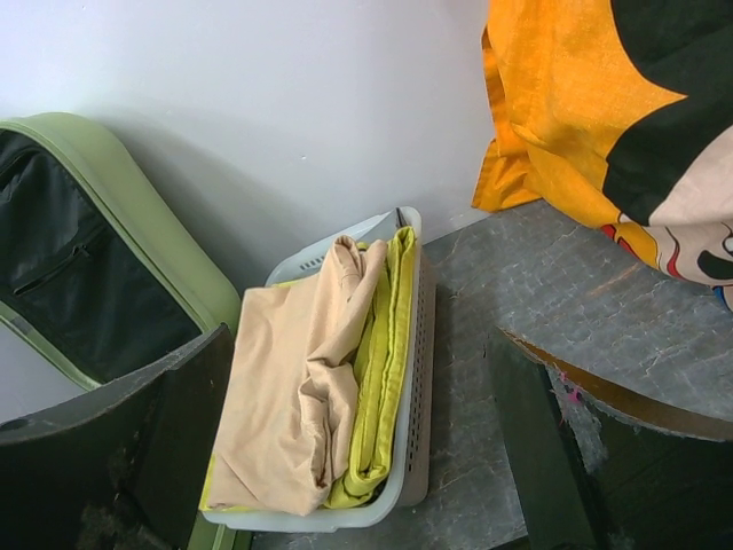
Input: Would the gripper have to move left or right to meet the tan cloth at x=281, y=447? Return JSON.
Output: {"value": "left"}
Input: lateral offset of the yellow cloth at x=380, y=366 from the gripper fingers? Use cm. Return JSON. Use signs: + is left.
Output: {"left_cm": -1.7}
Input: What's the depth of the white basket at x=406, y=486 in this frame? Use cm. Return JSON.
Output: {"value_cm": 37.1}
